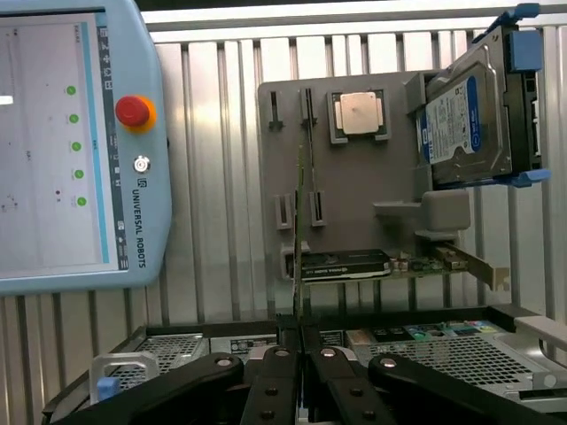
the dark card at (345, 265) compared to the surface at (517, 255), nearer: dark card at (345, 265)
